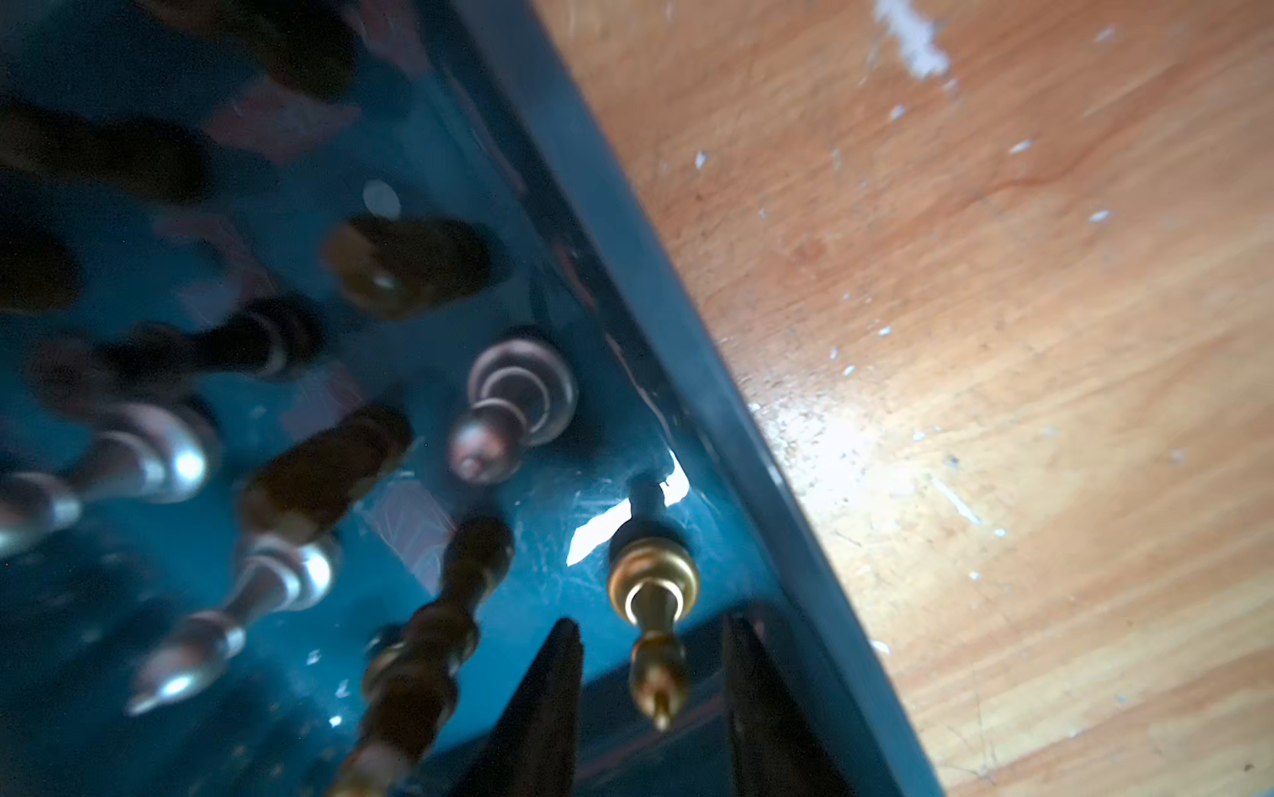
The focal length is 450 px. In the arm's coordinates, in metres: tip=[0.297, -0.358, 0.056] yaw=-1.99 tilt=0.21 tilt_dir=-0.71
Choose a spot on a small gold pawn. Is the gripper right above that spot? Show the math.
Small gold pawn: pixel (652, 585)
Spot straight below the gripper: (638, 562)
Offset right in the image ≈ 0.004 m
Offset up in the image ≈ -0.005 m
Image right, in the arm's axes = (cos(yaw), sin(yaw)) = (cos(-1.99), sin(-1.99)) = (-0.407, -0.913)
Image up, in the arm's axes = (-sin(yaw), cos(yaw)) = (0.913, -0.407)
Move = offset right * image right + offset up * image up = 0.004 * (-0.407, -0.913) + (-0.005) * (0.913, -0.407) = (-0.006, -0.002) m
Target = tip + move = (0.297, -0.358) + (-0.006, -0.002) = (0.291, -0.360) m
Distance to move = sqrt((-0.006)^2 + (-0.002)^2) = 0.006 m
Lined up (within 0.02 m)? 0.006 < 0.02, so yes
